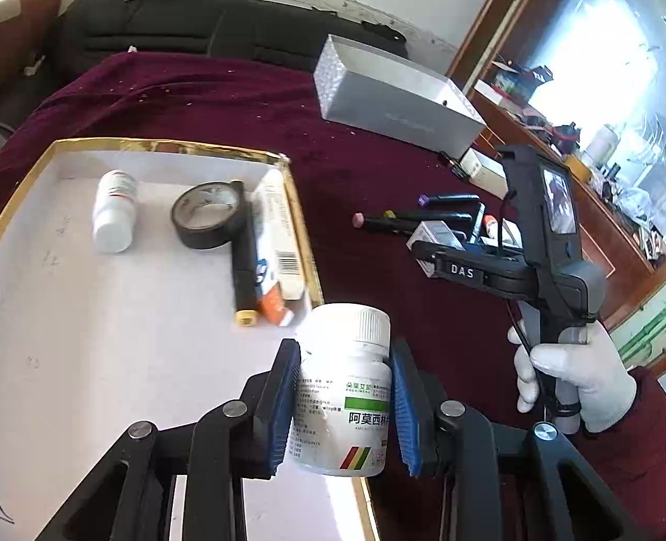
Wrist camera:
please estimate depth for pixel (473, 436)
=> 6.4 cm
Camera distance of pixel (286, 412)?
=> 8.7 cm
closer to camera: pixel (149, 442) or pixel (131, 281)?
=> Pixel (149, 442)
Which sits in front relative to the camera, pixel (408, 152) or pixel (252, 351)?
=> Pixel (252, 351)
